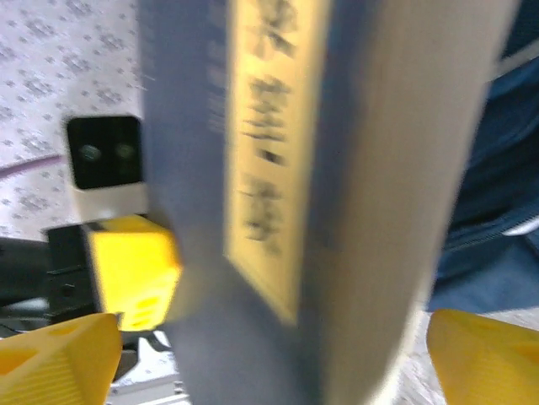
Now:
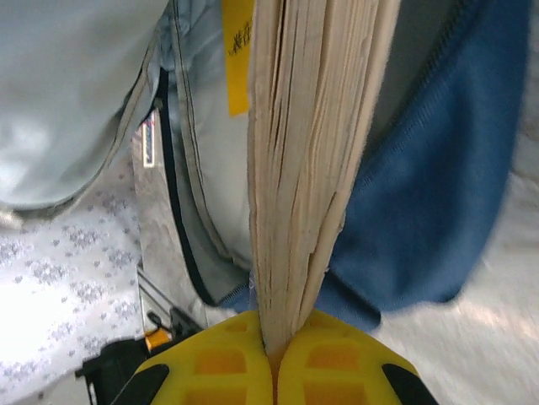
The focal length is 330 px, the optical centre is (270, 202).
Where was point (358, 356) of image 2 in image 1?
on the gripper
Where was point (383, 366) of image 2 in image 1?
on the gripper
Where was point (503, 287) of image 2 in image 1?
out of view
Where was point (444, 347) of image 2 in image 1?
out of view
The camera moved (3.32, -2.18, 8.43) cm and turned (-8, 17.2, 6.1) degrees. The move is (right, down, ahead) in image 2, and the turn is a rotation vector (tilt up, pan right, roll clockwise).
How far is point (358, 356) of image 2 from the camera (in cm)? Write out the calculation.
In image 1: it moves with the camera, so can't triangulate
Depth by eye ≈ 6.6 cm
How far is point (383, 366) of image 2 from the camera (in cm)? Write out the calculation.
In image 1: it moves with the camera, so can't triangulate
Depth by eye ≈ 6.2 cm
